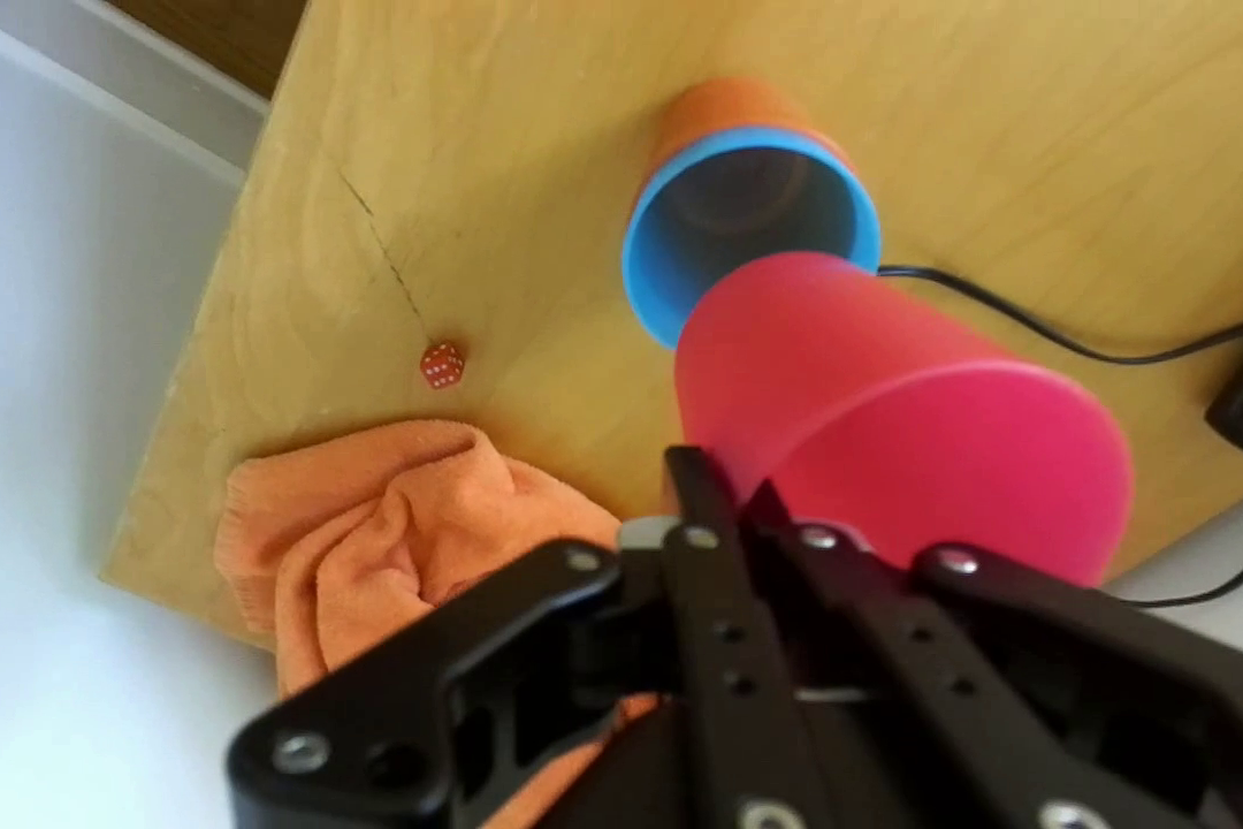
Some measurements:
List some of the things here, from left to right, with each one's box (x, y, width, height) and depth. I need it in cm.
orange cloth: [215, 421, 404, 408], 45.2 cm
red die: [420, 342, 45, 47], 39.9 cm
orange and blue cup: [622, 77, 258, 271], 33.2 cm

